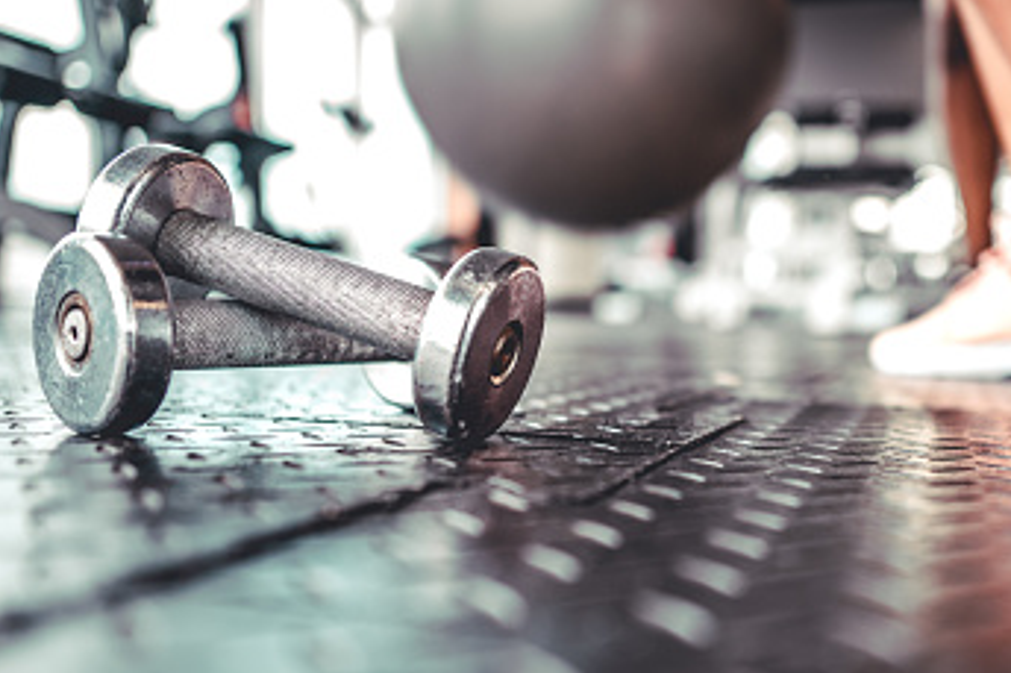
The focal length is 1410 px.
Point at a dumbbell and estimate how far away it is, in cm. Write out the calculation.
Location: (336, 292)
Opposite edges: (95, 180), (530, 368)
Size in pixels = √((530 - 95)² + (368 - 180)²) = 474 px
True size ≈ 20.8 cm
Distance from the camera = focal length × true size / size in pixels = 1410 × 20.8 / 474 = 61.9 cm
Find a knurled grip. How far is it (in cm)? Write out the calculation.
Location: (295, 280)
Opposite edges: (160, 233), (421, 324)
Size in pixels = √((421 - 160)² + (324 - 233)²) = 276 px
True size ≈ 12.2 cm
Distance from the camera = focal length × true size / size in pixels = 1410 × 12.2 / 276 = 62.3 cm
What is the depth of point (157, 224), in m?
0.644
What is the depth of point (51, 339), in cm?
59.6
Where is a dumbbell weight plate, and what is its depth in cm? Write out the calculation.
Location: (104, 333)
Opposite edges: (98, 236), (110, 433)
Size in pixels = √((110 - 98)² + (433 - 236)²) = 197 px
True size ≈ 8.1 cm
Distance from the camera = focal length × true size / size in pixels = 1410 × 8.1 / 197 = 58.0 cm
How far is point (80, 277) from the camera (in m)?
0.579
